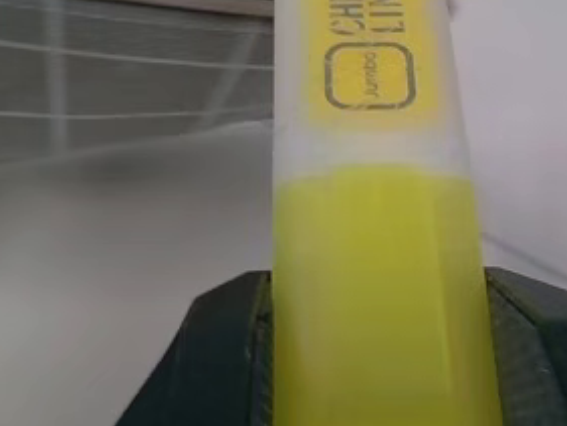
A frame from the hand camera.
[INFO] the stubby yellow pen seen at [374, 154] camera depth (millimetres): 102
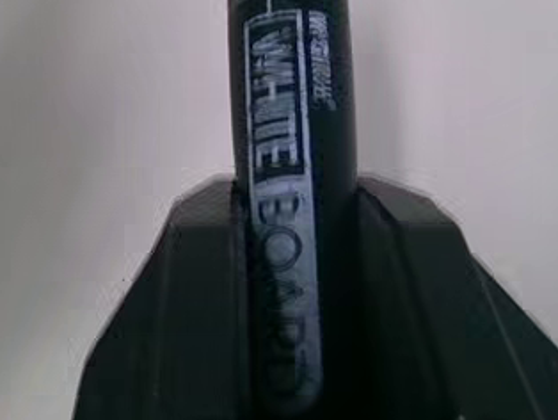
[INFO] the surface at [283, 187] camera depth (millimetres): 82
